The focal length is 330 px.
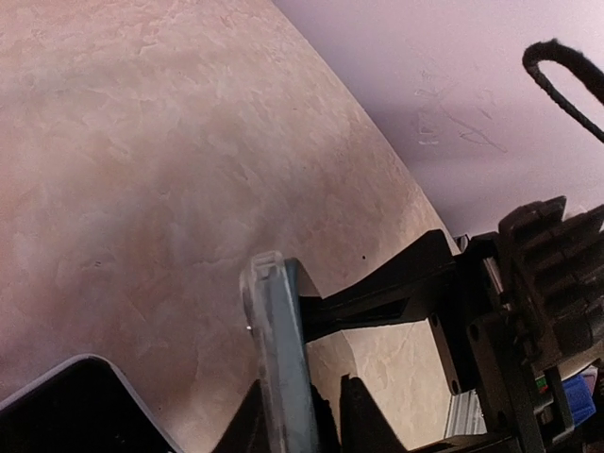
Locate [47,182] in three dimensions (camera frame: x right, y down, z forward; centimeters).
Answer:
(-12.5, -2.2, 12.9)

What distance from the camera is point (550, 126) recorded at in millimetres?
431

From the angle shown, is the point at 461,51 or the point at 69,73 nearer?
the point at 69,73

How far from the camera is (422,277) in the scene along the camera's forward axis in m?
0.13

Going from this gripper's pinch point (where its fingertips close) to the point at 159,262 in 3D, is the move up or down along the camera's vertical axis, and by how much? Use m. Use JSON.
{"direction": "up", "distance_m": 0.032}

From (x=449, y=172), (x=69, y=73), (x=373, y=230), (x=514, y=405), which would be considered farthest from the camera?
(x=449, y=172)

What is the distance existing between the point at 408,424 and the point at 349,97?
42.0 centimetres

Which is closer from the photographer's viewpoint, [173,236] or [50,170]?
[50,170]

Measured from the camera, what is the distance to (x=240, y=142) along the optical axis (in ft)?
0.80

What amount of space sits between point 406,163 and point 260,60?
33.9 centimetres

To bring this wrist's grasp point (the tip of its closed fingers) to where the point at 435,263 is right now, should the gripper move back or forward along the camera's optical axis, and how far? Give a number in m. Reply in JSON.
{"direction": "forward", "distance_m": 0.039}

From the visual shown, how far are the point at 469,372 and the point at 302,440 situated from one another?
10.0cm

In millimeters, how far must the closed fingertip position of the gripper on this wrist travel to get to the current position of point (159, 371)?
79

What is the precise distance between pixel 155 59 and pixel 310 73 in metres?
0.23

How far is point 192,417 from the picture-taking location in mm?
133

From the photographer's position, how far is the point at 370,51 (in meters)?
0.50

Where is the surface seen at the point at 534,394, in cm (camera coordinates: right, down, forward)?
(8.7, 6.3, 9.2)

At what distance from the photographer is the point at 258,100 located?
288 mm

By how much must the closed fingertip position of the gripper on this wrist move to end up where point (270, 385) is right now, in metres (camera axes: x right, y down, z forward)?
(-0.009, -0.011, -0.018)

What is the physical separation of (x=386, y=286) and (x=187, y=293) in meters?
0.10

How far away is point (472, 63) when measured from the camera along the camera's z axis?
439 mm

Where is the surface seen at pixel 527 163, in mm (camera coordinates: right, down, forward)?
(388, -109, 480)

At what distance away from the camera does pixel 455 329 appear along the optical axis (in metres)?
0.14

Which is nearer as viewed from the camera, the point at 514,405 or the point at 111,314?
the point at 514,405

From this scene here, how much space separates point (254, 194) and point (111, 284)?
0.394ft

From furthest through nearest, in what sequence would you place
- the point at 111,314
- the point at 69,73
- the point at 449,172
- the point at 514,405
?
1. the point at 449,172
2. the point at 69,73
3. the point at 111,314
4. the point at 514,405

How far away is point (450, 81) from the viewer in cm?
47.1
